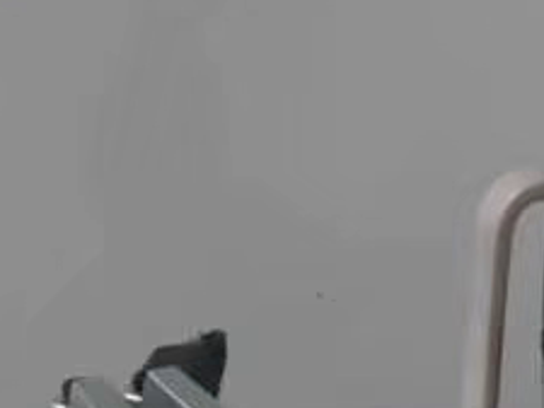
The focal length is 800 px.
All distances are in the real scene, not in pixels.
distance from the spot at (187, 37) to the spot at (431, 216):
9 inches
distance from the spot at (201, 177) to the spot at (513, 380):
11 inches
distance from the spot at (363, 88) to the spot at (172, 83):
5 inches
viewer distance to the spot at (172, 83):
23 inches
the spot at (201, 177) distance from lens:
23 inches
